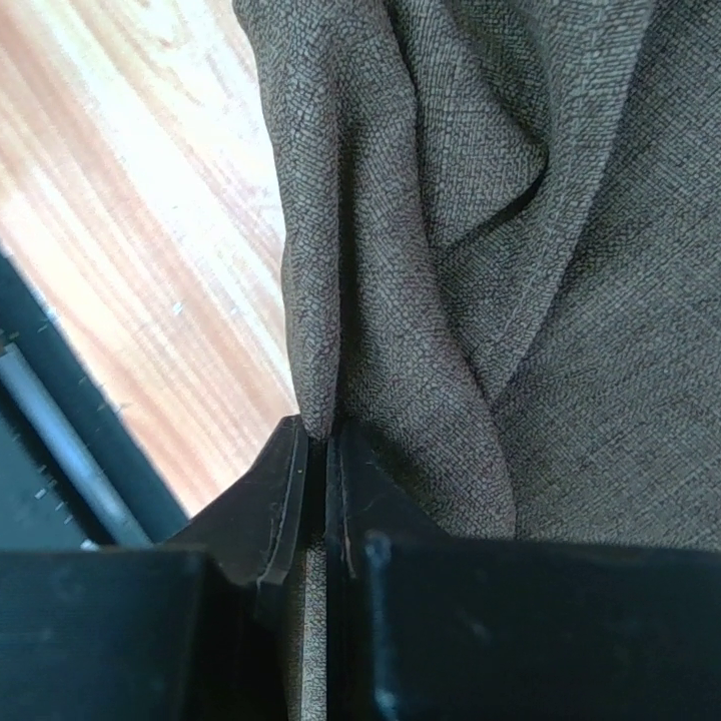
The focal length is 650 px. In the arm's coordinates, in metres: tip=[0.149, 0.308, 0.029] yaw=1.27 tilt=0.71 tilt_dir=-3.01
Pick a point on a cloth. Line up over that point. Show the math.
Cloth: at (624, 191)
Spot straight below the gripper: (335, 410)
Error right in the image ≈ 0.062 m
Error up in the image ≈ 0.054 m
Image right, in the arm's axes = (cos(yaw), sin(yaw)) = (cos(1.27), sin(1.27)) = (0.296, 0.955)
Image up, in the arm's axes = (-sin(yaw), cos(yaw)) = (-0.955, 0.296)
Move = error right × image right + error up × image up = 0.062 × (0.296, 0.955) + 0.054 × (-0.955, 0.296) = (-0.033, 0.075) m
Goal = tip + move = (0.149, 0.308) + (-0.033, 0.075) = (0.116, 0.383) m
Distance to move = √((-0.033)² + 0.075²) = 0.082 m
Lined up before moving (within 0.02 m)? 0.082 ≥ 0.02, so no
